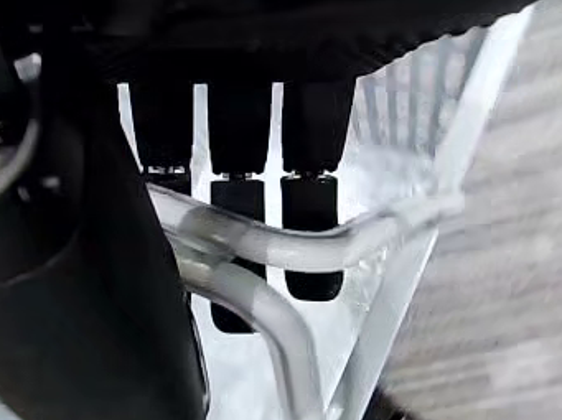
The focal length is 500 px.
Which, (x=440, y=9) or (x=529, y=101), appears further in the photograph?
(x=529, y=101)

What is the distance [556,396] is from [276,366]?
570mm

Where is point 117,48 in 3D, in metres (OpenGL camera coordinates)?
(-0.020, 0.020, -0.061)

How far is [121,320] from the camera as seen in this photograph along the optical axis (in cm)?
6.6

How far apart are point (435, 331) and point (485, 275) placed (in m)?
0.09

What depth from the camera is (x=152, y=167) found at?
11.4cm

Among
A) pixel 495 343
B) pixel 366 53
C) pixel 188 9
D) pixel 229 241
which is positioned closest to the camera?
pixel 188 9

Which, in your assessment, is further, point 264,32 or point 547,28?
point 547,28

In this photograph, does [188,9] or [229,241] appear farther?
[229,241]

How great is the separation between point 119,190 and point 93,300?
0.01m

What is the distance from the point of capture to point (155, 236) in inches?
2.82

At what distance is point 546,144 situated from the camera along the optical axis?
654 mm

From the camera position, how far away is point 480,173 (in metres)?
0.65

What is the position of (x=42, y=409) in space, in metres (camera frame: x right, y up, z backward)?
(-0.037, -0.031, -0.072)

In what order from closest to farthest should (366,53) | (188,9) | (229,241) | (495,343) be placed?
1. (188,9)
2. (366,53)
3. (229,241)
4. (495,343)

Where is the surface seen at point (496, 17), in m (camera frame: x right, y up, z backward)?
(0.026, 0.024, -0.069)

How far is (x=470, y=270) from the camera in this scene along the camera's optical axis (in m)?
0.62

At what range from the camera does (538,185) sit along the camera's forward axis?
2.105 feet

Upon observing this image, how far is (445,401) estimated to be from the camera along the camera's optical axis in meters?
0.58

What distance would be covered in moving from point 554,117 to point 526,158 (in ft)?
0.20

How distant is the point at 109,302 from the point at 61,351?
10 mm

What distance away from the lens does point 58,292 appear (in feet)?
0.19
